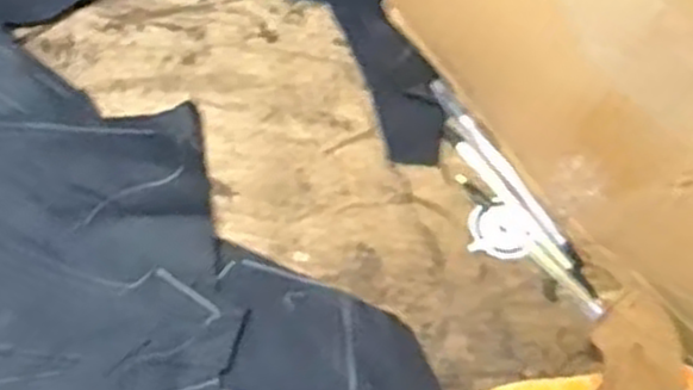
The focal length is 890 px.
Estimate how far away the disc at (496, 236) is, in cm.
55.2
